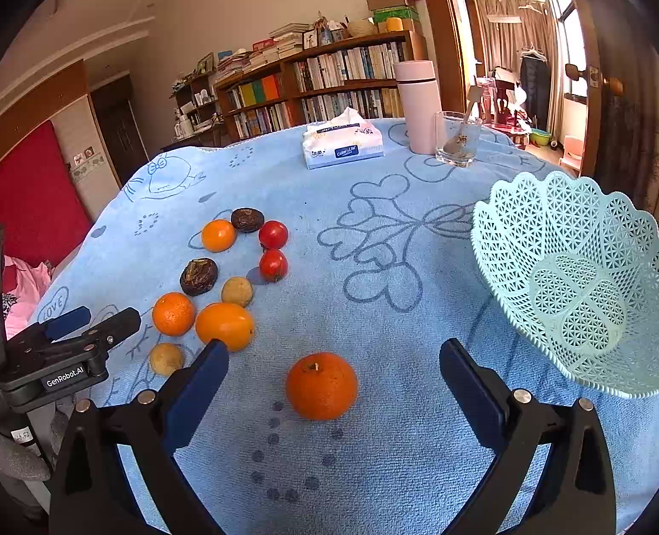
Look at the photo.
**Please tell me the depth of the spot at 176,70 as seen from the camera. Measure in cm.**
Maybe 198 cm.

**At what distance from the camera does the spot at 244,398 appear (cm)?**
Roughly 15 cm.

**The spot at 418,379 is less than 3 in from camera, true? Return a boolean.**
False

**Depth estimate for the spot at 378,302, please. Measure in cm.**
Approximately 19 cm.

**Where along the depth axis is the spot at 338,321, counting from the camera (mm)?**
About 180 mm from the camera.

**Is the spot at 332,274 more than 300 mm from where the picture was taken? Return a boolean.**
False

